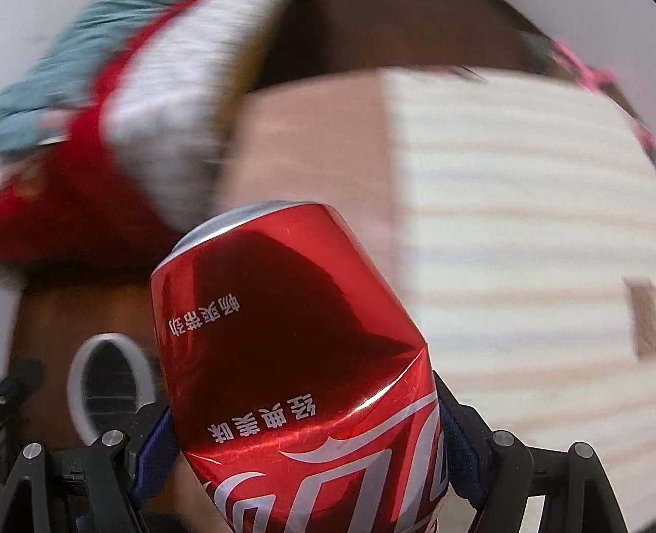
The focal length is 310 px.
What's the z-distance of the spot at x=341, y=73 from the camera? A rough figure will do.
approx. 108 centimeters
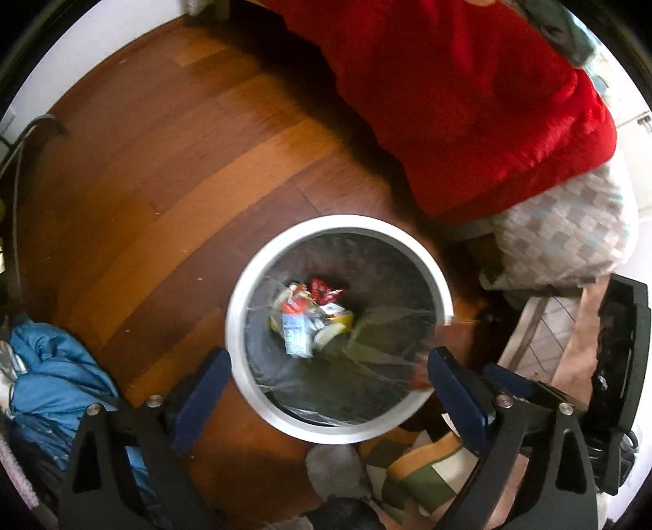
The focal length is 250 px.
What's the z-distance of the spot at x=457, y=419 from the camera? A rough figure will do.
approx. 7 centimeters
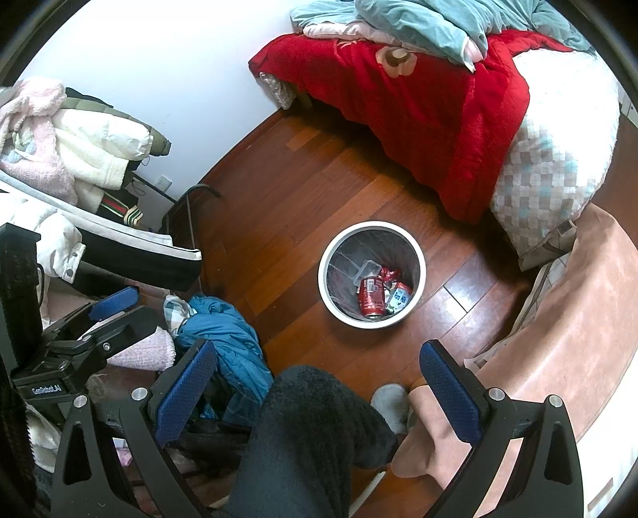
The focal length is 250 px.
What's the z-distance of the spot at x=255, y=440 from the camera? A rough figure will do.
approx. 31 centimeters
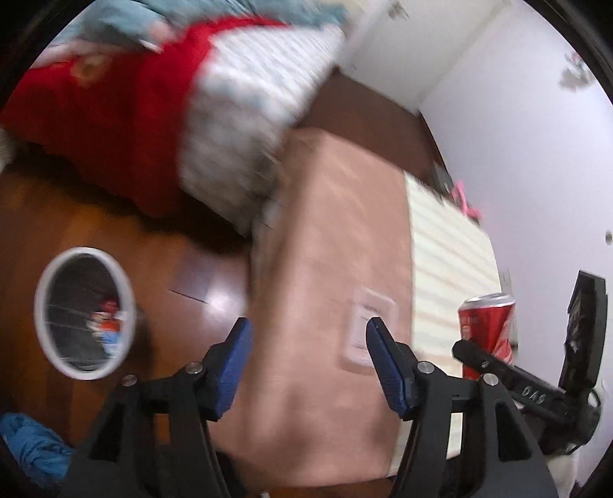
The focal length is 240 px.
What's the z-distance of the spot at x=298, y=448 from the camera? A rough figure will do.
approx. 22 centimeters
